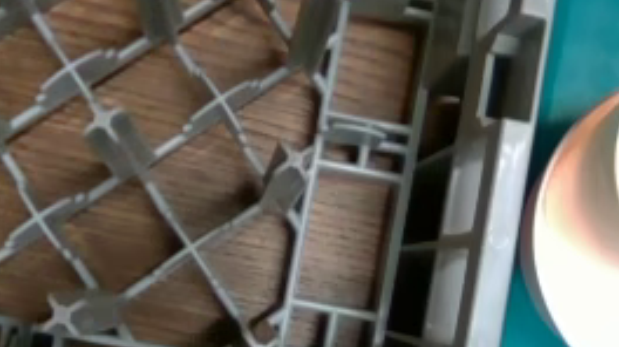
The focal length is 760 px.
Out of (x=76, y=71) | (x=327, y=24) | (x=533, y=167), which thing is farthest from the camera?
(x=533, y=167)

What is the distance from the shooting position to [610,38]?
322 mm

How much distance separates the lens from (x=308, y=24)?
243mm

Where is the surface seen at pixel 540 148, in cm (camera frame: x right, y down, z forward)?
(9.3, -0.9, 31.0)

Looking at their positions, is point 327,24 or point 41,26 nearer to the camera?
point 327,24

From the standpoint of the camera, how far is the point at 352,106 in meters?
0.308

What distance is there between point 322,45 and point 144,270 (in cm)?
10.8

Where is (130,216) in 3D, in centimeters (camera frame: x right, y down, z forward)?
(-6.9, 1.7, 29.2)

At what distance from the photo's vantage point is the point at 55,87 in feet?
0.922

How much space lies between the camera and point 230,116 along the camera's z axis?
0.288 metres

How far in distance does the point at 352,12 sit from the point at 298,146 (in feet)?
0.187

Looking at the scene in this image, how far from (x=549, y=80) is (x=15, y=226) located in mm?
219

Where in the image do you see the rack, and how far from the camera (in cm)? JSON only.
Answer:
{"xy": [474, 235], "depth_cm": 21.0}

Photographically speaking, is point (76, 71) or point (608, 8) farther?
point (608, 8)

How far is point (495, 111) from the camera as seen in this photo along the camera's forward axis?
0.230 meters

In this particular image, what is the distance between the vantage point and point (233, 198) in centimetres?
29.8

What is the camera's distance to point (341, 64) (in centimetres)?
31.0

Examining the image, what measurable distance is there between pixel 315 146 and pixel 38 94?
0.103 metres
